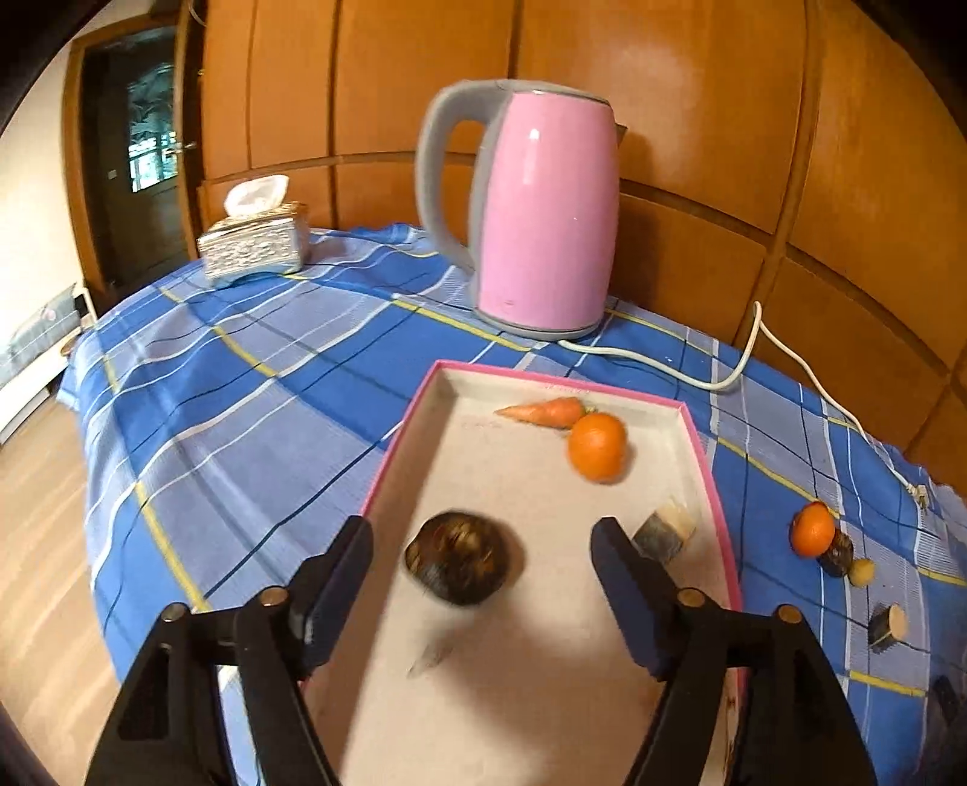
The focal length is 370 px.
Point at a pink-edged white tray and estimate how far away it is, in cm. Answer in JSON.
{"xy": [525, 686], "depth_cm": 13.4}
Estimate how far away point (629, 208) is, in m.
0.390
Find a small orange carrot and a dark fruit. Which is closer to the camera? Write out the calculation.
Small orange carrot: at (559, 413), depth ≈ 24.9 cm
Dark fruit: at (458, 555), depth ≈ 15.7 cm
Compare the depths: 15.7 < 24.9
Closer: dark fruit
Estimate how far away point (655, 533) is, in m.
0.168
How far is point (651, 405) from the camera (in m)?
0.250
